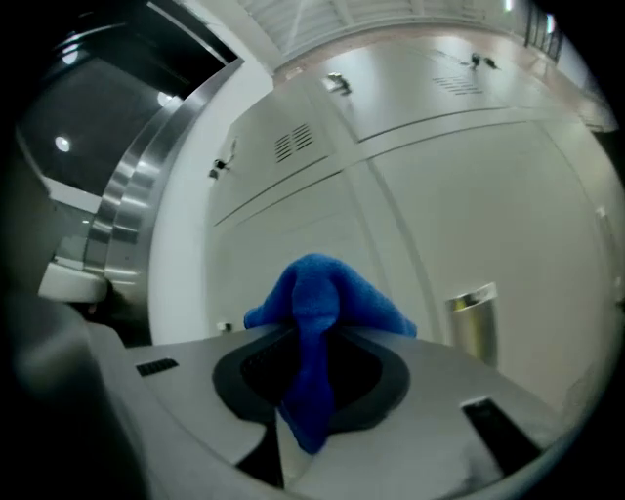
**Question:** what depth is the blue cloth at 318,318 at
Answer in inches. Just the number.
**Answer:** 3.6

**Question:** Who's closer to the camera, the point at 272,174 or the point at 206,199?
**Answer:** point at 272,174

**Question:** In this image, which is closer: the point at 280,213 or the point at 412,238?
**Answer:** point at 412,238

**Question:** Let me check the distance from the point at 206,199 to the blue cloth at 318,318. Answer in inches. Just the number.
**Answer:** 15.9

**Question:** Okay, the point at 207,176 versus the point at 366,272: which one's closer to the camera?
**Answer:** point at 366,272

